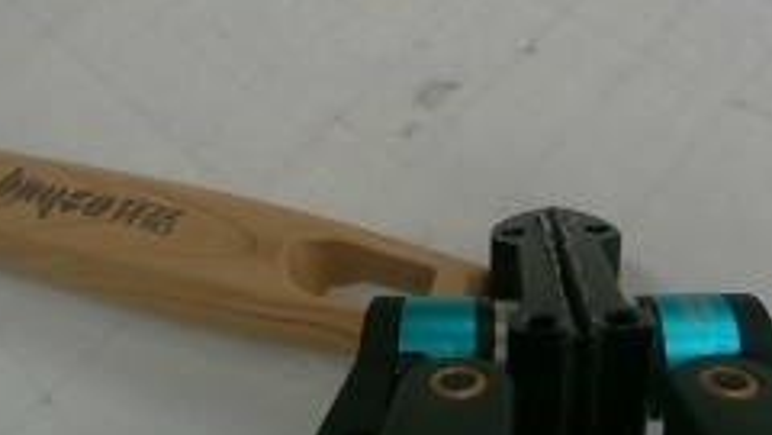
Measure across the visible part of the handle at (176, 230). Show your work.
True size ≈ 2.2 cm
Endpoints: (157, 309), (187, 187)
Size in the image = √((187 - 157)² + (309 - 187)²) = 126 px
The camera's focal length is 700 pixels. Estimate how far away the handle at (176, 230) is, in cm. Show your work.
Distance from the camera = focal length × true size / size in the image = 700 × 2.2 / 126 = 12.2 cm
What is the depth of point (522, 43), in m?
0.140
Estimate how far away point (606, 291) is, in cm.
8.2
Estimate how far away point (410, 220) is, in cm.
12.5
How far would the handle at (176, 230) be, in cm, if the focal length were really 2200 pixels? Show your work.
Distance from the camera = focal length × true size / size in the image = 2200 × 2.2 / 126 = 38.4 cm
